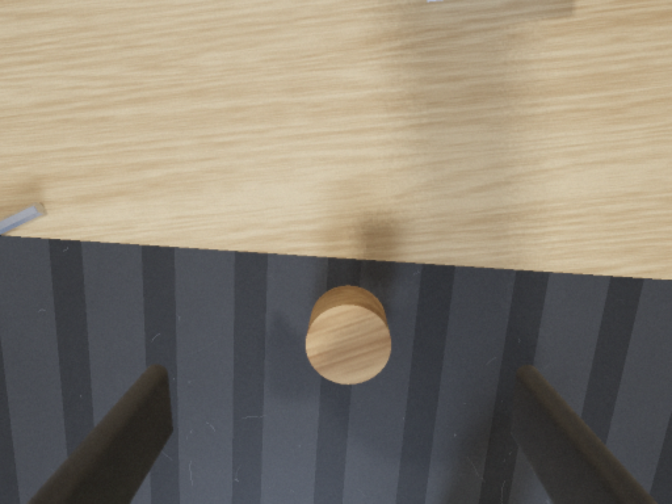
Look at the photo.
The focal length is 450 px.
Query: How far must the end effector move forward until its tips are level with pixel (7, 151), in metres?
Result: 0.104
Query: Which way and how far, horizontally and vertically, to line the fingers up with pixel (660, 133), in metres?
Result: 0.138 right / 0.069 up
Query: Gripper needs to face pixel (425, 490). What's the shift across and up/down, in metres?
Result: 0.045 right / 0.114 down
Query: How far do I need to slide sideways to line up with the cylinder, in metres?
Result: 0.003 right
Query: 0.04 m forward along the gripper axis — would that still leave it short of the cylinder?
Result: yes
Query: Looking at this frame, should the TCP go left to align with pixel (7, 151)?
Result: yes
